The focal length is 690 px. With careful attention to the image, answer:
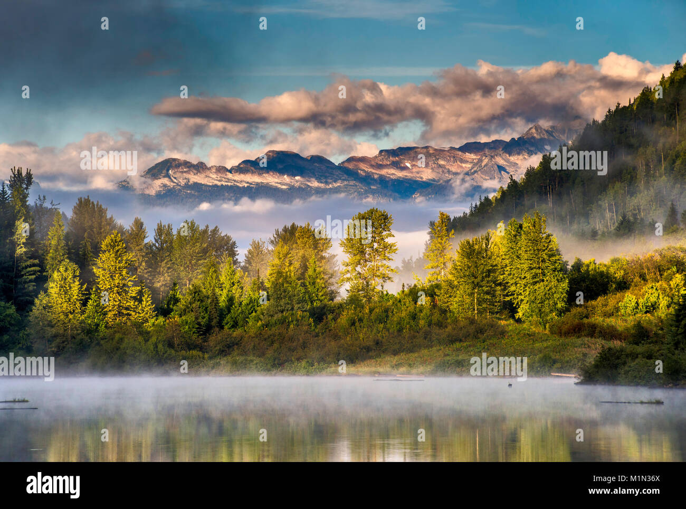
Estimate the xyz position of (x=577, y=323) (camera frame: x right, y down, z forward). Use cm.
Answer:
(1865, 549, 5481)

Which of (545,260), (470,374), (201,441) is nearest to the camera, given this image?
(201,441)

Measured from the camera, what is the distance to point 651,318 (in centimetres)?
5284

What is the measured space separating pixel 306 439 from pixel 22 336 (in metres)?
50.6

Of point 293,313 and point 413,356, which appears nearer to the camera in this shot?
point 413,356

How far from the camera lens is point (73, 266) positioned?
72438mm

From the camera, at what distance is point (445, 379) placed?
5119 cm

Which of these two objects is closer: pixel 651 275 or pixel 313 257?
pixel 651 275

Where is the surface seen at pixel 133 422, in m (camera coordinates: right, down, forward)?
(-8.19, 6.56, 26.92)

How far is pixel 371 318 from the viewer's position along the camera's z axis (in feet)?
217

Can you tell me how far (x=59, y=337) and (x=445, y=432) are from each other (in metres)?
53.2

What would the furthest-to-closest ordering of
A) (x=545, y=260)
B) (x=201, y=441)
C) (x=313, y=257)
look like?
(x=313, y=257)
(x=545, y=260)
(x=201, y=441)

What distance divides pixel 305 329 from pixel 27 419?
123 ft

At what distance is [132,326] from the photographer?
69.8m

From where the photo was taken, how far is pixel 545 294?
197 feet

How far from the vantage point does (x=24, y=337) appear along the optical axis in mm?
63625

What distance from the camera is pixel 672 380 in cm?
3694

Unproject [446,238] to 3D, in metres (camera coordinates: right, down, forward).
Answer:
(11.74, -1.83, 78.25)

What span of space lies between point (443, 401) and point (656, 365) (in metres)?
12.6

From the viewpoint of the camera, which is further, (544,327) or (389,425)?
(544,327)

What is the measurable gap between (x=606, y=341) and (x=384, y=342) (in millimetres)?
19027

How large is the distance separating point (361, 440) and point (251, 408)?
10.9 m

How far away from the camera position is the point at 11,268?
71.4 metres
